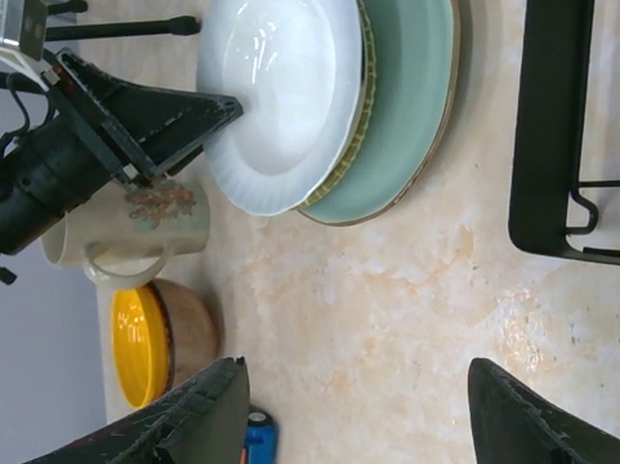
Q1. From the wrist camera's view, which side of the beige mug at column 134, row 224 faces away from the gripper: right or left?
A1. left

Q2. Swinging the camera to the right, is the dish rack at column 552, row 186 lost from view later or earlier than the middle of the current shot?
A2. later

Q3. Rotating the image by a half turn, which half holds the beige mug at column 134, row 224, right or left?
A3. right

